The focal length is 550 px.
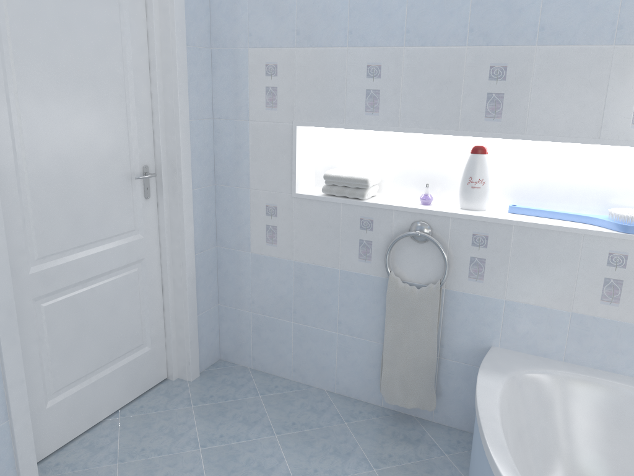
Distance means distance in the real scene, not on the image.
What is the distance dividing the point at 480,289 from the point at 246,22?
160cm

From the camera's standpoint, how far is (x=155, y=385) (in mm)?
2827

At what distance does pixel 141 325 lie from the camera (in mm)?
2669

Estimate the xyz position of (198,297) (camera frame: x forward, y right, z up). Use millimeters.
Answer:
(2848, -615, -307)

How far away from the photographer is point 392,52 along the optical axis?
2261mm

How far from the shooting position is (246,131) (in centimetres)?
267

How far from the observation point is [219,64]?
2655 millimetres

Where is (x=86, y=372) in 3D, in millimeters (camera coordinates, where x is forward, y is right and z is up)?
(2406, -1008, -590)

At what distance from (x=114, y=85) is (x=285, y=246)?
41.7 inches

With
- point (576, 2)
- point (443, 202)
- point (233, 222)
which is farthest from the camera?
point (233, 222)

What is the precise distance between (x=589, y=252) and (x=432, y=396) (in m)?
0.93

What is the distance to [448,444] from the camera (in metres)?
2.42

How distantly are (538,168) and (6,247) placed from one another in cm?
204

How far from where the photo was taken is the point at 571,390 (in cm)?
215

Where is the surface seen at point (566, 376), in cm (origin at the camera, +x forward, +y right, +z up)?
(216, 98, -54)

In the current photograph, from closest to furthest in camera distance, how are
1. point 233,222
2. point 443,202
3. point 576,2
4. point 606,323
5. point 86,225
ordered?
1. point 576,2
2. point 606,323
3. point 86,225
4. point 443,202
5. point 233,222

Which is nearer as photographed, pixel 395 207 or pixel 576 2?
pixel 576 2

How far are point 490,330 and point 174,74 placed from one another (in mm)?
1784

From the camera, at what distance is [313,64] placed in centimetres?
243

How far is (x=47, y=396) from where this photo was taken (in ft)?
7.36

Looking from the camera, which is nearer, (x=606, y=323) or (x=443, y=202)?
(x=606, y=323)

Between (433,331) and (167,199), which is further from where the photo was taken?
(167,199)

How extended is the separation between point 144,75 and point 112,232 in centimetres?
71
